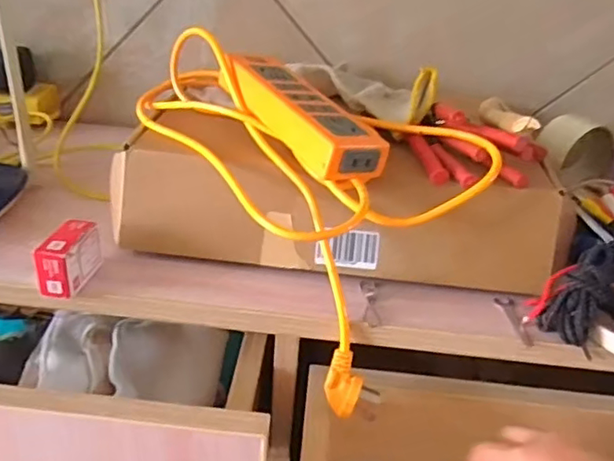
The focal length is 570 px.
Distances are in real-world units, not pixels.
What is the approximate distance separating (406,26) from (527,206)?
0.30 m

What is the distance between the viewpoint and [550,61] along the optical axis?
2.215 ft

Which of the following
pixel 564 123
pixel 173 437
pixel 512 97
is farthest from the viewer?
pixel 512 97

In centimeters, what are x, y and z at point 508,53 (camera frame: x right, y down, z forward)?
(23.9, -20.9, 67.7)

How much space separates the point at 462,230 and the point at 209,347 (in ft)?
0.80

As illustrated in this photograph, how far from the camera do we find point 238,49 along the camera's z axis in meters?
0.69

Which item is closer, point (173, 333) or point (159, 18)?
point (173, 333)

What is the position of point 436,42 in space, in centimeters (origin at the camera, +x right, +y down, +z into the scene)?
(15.3, -22.2, 67.6)

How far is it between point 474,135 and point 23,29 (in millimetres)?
541

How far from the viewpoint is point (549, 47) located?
66.9 cm

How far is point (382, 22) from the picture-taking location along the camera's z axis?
66.1cm

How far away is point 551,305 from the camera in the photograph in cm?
42.8

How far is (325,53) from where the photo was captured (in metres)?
0.68

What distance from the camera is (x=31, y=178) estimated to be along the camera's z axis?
0.57 m

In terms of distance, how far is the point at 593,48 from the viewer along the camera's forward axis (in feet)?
2.18

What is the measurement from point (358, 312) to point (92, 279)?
0.21 m

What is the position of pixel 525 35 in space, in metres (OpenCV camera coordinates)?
(0.254, -0.227, 0.665)

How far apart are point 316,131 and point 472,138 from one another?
0.436 feet

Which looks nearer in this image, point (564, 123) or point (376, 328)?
point (376, 328)

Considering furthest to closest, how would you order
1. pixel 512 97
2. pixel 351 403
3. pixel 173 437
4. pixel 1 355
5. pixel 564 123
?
pixel 512 97
pixel 564 123
pixel 1 355
pixel 351 403
pixel 173 437

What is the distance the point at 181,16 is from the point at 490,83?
379mm

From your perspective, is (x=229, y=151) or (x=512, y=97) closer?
(x=229, y=151)

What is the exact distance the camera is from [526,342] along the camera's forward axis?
426 mm
